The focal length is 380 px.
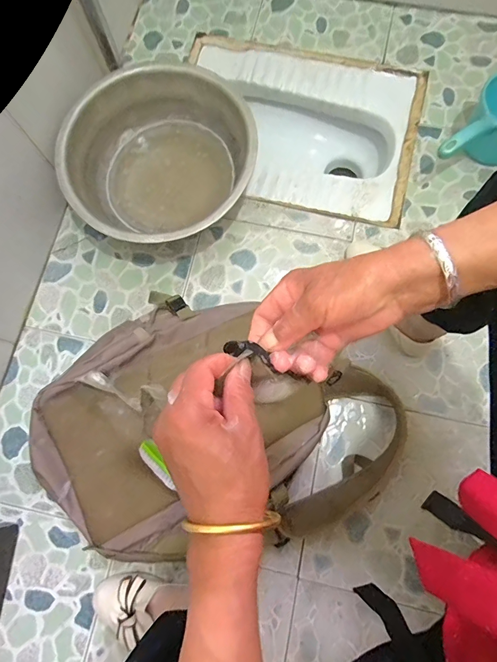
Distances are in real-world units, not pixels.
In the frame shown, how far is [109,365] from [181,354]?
0.121m

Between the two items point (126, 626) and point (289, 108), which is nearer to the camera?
point (126, 626)

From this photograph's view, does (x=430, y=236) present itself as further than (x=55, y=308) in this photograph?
No

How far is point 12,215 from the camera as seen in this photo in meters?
0.647

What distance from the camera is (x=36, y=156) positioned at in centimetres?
66.1

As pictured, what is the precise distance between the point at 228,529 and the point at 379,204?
2.413 ft

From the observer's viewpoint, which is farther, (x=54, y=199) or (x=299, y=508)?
(x=54, y=199)

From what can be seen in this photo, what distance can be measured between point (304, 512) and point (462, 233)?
0.505 metres

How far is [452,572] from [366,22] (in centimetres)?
108.0

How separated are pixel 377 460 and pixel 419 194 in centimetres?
52.4

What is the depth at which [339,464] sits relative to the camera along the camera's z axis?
2.107ft

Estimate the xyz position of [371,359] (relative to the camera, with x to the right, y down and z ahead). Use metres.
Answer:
(0.220, 0.052, 0.676)

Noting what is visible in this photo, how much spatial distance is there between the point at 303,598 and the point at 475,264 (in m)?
0.587

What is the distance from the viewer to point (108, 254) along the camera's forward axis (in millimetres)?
752

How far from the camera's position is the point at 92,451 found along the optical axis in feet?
2.056

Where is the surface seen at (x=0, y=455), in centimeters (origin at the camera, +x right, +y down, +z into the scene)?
(-42.8, 21.5, 65.3)

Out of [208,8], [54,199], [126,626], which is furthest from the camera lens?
[208,8]

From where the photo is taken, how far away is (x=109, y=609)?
564 millimetres

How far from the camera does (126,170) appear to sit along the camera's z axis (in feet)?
2.556

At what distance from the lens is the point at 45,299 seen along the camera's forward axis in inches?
28.47

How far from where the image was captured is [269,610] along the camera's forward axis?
0.589 m

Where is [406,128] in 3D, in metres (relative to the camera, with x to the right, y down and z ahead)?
(0.344, -0.441, 0.823)

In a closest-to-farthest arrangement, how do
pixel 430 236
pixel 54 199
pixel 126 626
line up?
pixel 430 236 < pixel 126 626 < pixel 54 199
